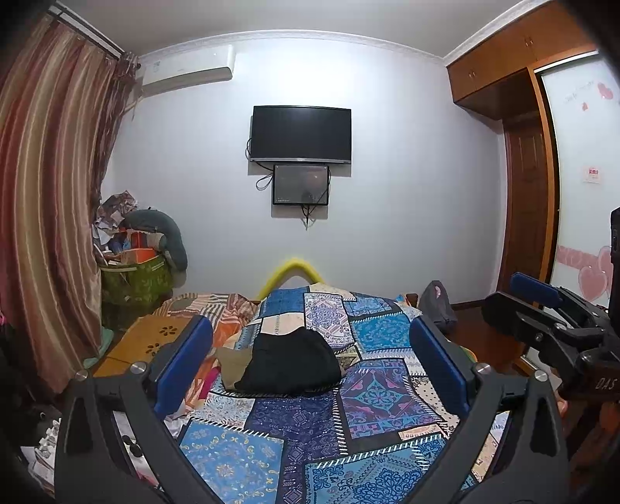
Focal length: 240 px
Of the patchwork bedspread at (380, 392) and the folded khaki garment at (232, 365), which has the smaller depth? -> I'd say the patchwork bedspread.
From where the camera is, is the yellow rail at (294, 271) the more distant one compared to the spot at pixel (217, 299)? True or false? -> True
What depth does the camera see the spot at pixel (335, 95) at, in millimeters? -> It's roughly 1602 mm from the lens.
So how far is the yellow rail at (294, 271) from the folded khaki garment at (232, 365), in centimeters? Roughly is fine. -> Roughly 125 cm.
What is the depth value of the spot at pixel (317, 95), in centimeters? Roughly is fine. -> Looks like 159 cm.
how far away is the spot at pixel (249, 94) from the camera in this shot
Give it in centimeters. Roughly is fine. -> Roughly 154 cm.
